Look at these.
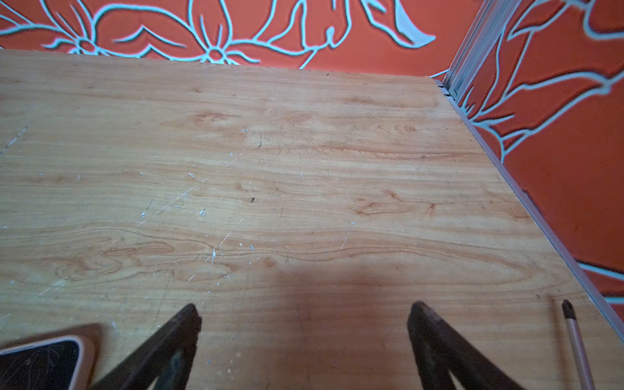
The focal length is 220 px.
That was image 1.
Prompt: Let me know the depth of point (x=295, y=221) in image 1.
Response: 20.3 centimeters

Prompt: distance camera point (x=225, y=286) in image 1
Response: 16.6 centimeters

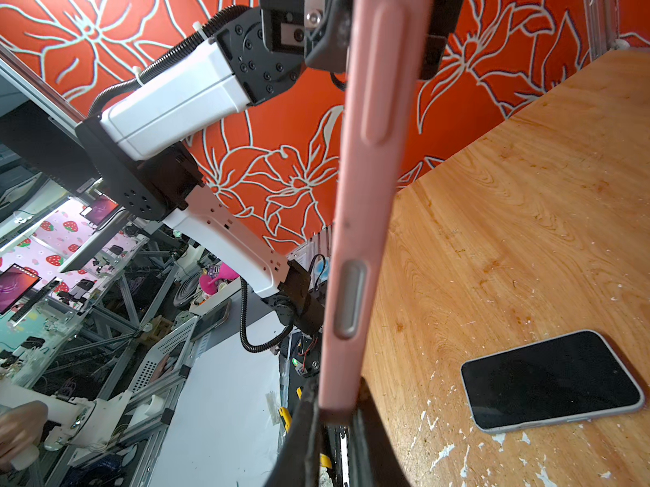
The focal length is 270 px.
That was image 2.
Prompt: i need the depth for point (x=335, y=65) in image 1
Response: 41.9 centimeters

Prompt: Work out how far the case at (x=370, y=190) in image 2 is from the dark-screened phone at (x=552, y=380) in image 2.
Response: 36.1 centimeters

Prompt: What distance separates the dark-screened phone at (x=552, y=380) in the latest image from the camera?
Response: 28.4 centimeters

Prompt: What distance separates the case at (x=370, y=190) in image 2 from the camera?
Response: 4.8 centimeters

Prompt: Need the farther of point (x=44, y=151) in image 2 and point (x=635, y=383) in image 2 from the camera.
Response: point (x=44, y=151) in image 2

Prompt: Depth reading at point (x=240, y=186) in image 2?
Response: 74.0 centimeters

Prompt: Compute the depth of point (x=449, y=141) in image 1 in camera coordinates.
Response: 29.1 centimeters

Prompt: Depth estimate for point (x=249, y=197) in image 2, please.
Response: 75.7 centimeters

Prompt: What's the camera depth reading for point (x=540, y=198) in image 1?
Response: 28.4 centimeters

